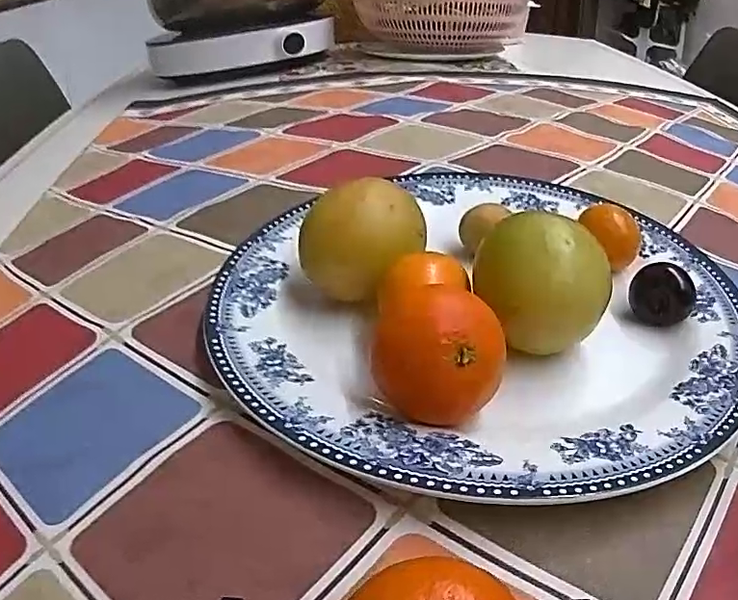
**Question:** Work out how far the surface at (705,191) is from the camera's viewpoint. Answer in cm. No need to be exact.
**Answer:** around 37 cm

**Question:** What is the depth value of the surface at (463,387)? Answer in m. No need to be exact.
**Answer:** around 0.16 m

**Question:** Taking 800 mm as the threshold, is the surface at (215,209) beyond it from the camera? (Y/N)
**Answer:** N

